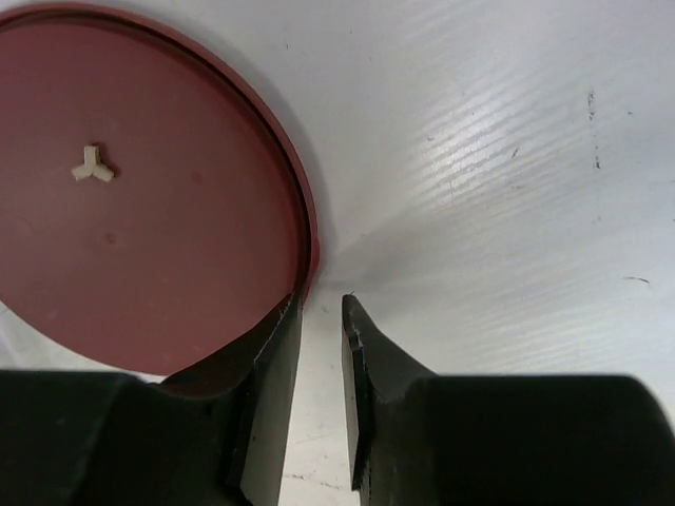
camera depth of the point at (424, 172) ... 13.5 cm
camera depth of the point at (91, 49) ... 11.9 cm
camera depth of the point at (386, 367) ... 8.3 cm
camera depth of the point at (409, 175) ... 13.6 cm
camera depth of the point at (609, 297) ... 14.9 cm
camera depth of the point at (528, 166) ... 13.0 cm
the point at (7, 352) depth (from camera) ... 19.9 cm
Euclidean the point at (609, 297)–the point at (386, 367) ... 11.1 cm
